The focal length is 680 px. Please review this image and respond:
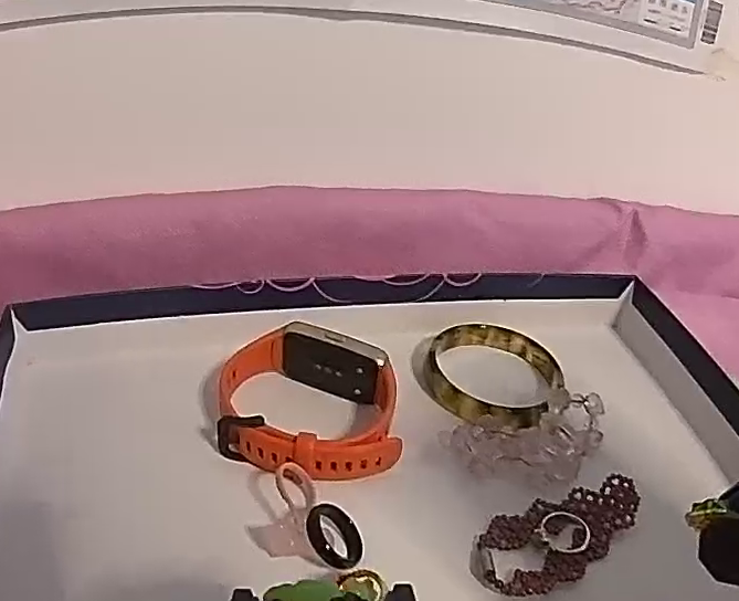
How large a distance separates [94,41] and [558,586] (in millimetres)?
298

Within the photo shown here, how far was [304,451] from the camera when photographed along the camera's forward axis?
0.218m

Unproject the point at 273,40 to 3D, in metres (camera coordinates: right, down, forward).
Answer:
(-0.043, -0.127, 0.310)

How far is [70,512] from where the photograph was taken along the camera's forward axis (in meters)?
0.199

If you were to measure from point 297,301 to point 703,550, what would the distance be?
0.188 metres

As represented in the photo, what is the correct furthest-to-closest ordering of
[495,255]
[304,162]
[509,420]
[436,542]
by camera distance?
[495,255] > [304,162] > [509,420] > [436,542]

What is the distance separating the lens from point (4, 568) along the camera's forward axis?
176 millimetres

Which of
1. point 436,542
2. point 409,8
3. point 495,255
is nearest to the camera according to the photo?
point 436,542

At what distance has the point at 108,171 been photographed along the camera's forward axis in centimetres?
31.6

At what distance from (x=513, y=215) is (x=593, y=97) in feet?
0.287

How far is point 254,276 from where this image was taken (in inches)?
13.31

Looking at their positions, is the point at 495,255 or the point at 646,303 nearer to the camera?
the point at 646,303

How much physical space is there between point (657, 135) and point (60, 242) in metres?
0.347

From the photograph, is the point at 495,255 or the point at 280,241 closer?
the point at 280,241

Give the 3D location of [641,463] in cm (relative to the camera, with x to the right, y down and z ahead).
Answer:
(11.3, 6.2, 25.8)

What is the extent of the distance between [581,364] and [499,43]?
6.73 inches

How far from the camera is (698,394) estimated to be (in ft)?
0.932

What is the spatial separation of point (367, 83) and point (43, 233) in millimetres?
175

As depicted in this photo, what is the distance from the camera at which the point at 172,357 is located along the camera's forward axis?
0.888 ft

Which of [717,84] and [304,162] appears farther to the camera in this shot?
[717,84]

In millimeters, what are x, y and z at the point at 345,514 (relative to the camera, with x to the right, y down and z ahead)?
(-8, 70, 217)

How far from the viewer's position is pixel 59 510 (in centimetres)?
19.8

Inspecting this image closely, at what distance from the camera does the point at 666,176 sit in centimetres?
40.9
